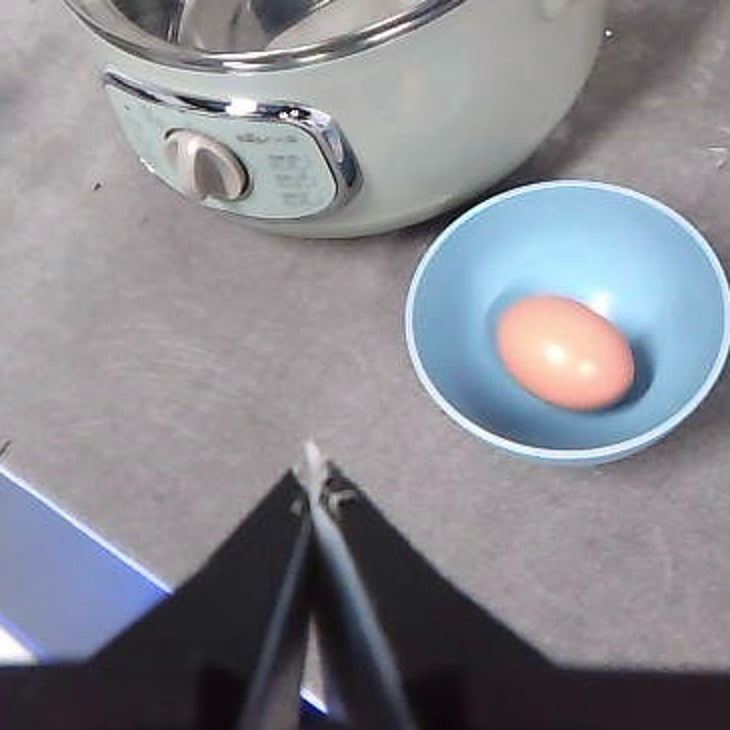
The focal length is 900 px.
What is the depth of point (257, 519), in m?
0.110
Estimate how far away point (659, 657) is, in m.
0.330
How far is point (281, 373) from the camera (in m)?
0.427
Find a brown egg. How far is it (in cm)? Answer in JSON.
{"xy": [569, 353], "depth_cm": 35.7}
